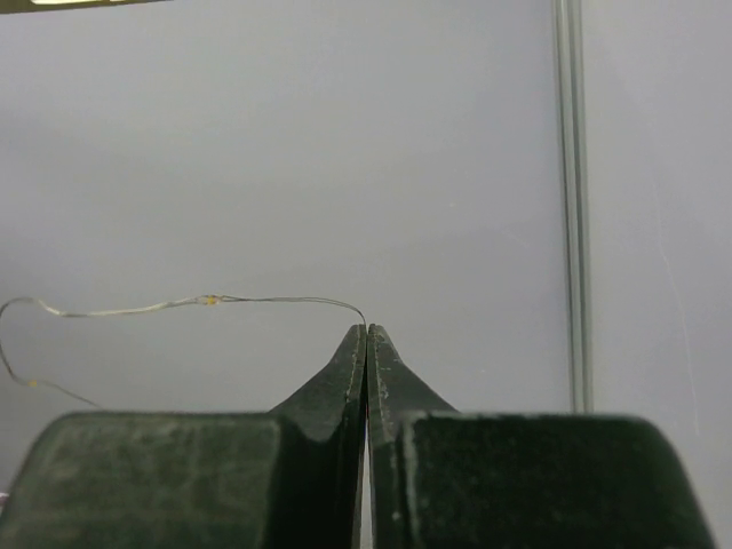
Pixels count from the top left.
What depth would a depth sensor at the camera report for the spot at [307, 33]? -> 25.4in
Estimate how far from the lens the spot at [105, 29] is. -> 23.5in
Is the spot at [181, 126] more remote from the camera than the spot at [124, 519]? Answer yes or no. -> Yes
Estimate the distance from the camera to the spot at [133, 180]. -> 25.2in
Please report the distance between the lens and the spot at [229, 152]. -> 25.9in
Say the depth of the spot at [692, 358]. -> 23.7in
